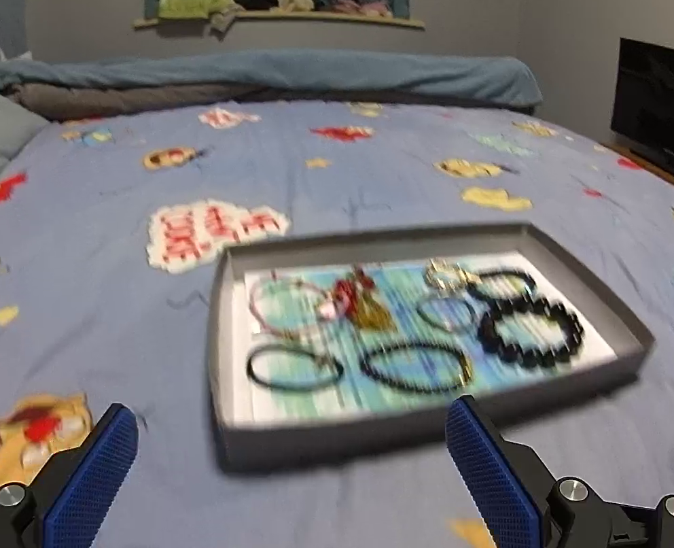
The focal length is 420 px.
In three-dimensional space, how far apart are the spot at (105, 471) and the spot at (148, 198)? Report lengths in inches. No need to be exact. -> 18 in
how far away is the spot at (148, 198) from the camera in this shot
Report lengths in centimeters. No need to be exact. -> 49 cm
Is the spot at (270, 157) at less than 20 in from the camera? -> no
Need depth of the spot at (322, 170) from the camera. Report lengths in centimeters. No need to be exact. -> 60 cm
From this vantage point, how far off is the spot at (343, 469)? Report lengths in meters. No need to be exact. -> 0.19 m
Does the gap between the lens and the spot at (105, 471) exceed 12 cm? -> no
